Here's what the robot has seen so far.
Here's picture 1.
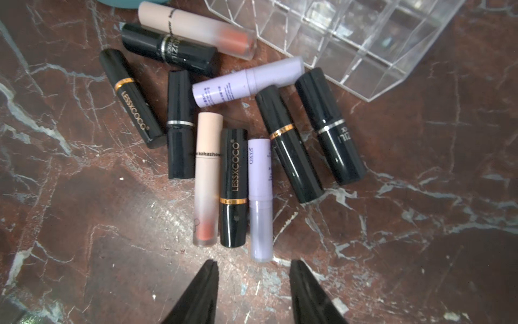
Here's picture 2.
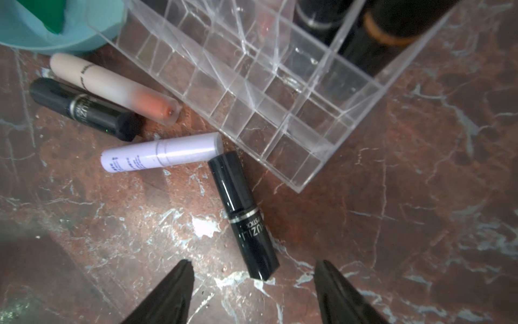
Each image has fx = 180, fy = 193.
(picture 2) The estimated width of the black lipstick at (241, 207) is 0.8 inches.
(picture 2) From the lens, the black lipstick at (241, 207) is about 4.3 inches away.
